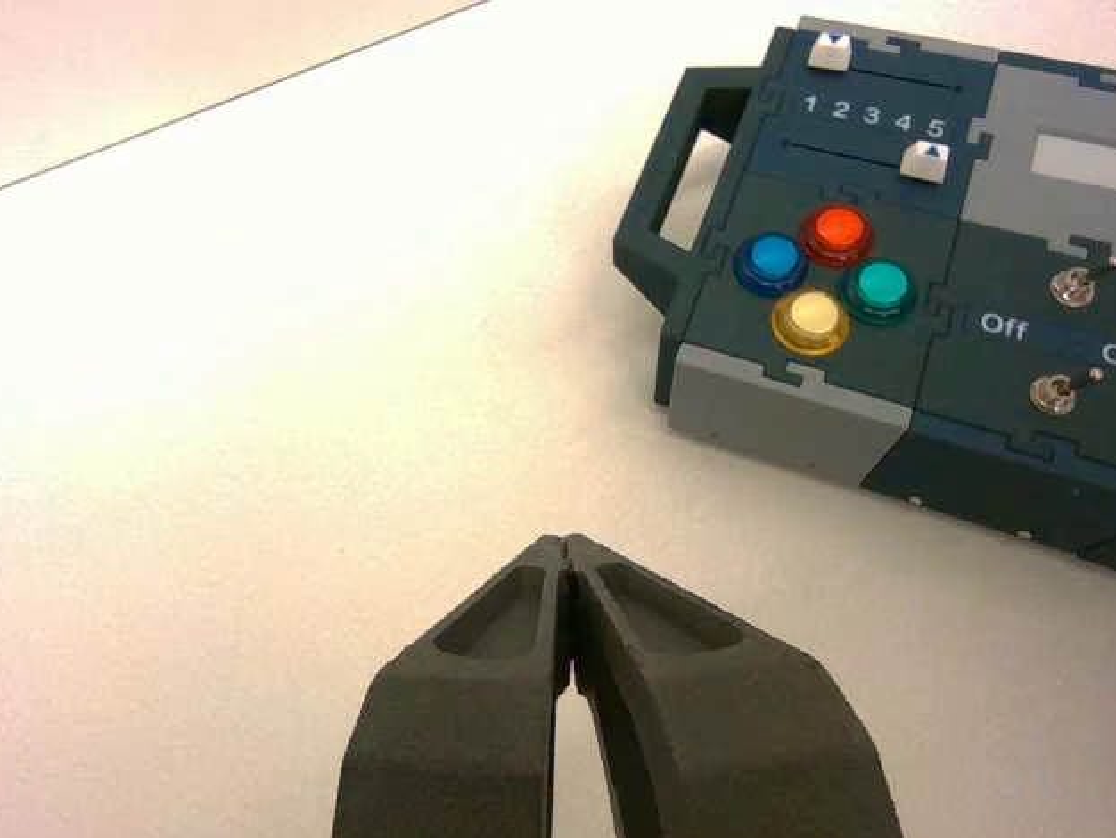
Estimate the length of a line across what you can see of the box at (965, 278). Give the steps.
Actual size ≈ 23.3 cm
Opposite edges: (928, 506), (1003, 52)
Size in pixels = √((1003 - 928)² + (506 - 52)²) = 460 px
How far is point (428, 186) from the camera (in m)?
0.511
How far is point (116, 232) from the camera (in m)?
0.531
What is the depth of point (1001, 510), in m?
0.351
